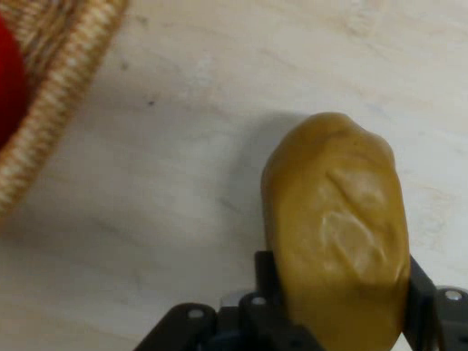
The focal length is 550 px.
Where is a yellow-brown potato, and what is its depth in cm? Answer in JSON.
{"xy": [336, 222], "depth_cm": 15.7}
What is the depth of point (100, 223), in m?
0.21
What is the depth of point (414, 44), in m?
0.22
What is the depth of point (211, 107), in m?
0.21
